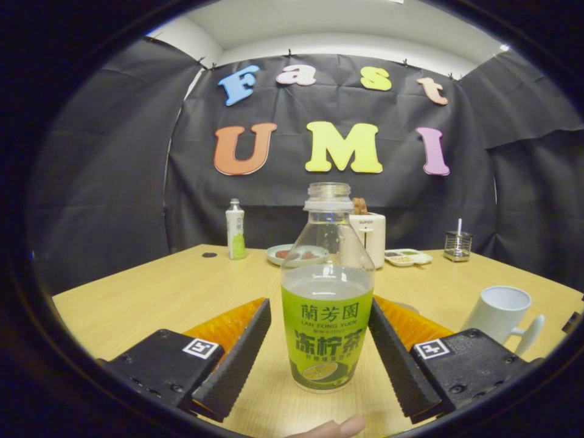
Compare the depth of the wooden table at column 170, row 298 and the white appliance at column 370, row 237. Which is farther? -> The white appliance
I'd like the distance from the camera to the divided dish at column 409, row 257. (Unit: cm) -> 52.5 cm
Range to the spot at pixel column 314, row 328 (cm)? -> 9.8 cm
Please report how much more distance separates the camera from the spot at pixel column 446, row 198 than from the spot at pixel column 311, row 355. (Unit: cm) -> 61.6 cm
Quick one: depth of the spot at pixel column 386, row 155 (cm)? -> 77.4 cm
